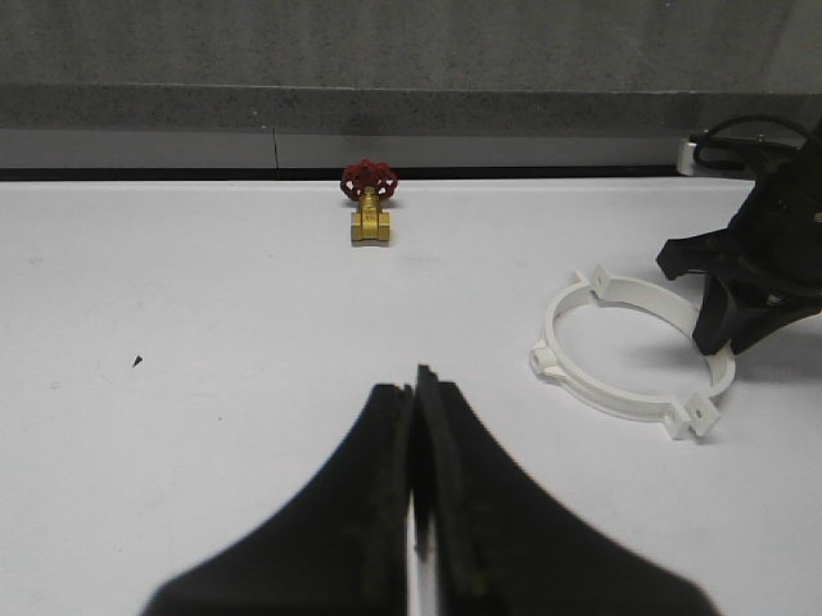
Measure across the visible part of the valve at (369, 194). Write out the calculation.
Physical size: about 7.2 cm
Edge pixels: (369, 161), (369, 240)
Size in pixels = 240 - 161 = 79 px
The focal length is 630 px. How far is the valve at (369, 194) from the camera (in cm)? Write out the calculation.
Depth = focal length * physical size / size in pixels = 630 * 7.2 / 79 = 57.4 cm
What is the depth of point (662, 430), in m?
0.41
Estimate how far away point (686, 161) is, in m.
0.44
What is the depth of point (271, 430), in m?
0.40
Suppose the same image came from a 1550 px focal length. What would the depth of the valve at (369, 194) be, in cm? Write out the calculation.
Depth = focal length * physical size / size in pixels = 1550 * 7.2 / 79 = 141.3 cm
